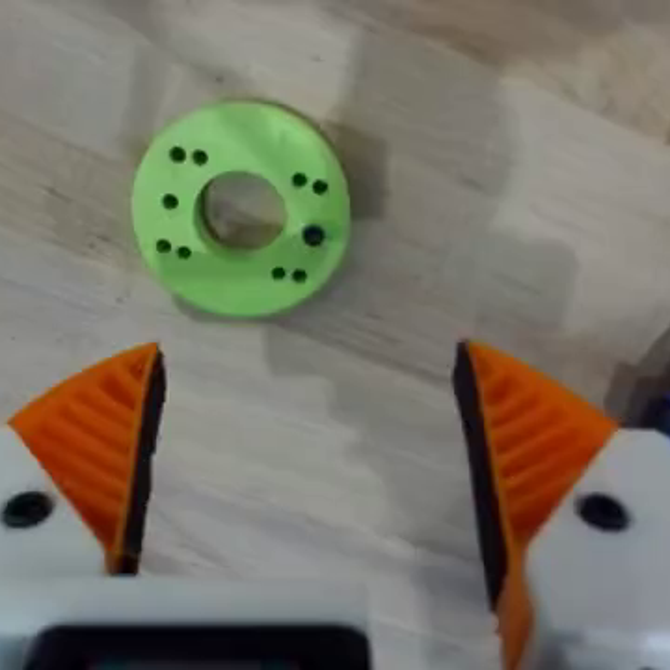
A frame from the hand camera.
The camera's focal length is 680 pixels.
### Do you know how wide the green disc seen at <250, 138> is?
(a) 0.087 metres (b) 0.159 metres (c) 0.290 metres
a

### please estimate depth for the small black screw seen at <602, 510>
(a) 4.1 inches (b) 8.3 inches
a

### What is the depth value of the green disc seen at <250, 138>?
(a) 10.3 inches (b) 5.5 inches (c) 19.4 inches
a

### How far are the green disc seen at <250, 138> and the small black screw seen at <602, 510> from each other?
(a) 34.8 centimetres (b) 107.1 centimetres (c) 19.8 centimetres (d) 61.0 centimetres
c

